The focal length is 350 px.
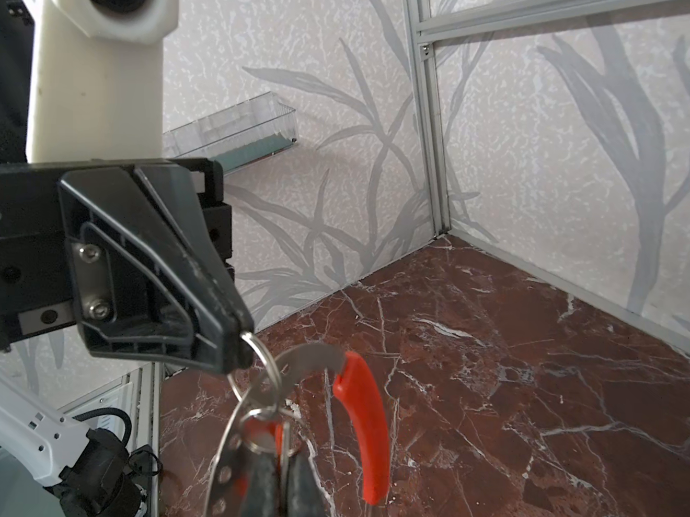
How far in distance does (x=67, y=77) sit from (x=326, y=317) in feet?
2.100

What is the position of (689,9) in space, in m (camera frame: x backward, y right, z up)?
(-0.431, 0.330, 0.230)

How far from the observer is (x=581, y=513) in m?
0.400

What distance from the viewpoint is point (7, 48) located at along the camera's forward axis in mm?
134

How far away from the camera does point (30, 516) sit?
477 mm

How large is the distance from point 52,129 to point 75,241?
0.133 feet

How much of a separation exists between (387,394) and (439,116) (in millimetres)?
540

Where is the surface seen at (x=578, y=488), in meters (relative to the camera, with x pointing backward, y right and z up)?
(-0.418, 0.237, -0.226)

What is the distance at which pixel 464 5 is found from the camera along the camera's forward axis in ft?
2.073

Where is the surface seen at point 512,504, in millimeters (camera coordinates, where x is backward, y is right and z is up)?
(-413, 173, -247)

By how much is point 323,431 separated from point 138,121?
19.26 inches

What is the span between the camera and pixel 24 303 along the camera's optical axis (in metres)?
0.107

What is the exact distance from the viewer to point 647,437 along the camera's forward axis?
0.450 m

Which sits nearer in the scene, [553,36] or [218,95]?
[553,36]

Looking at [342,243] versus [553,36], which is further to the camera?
[342,243]

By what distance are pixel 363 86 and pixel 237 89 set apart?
250 mm

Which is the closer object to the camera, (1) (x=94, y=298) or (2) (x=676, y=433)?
(1) (x=94, y=298)

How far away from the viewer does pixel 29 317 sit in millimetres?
110

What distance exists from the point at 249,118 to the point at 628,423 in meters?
0.646

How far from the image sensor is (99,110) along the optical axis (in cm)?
11.6

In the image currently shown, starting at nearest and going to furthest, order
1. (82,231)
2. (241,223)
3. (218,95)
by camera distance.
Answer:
(82,231) → (218,95) → (241,223)

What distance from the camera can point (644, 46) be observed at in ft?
1.547

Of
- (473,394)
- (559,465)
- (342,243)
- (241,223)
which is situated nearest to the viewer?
(559,465)
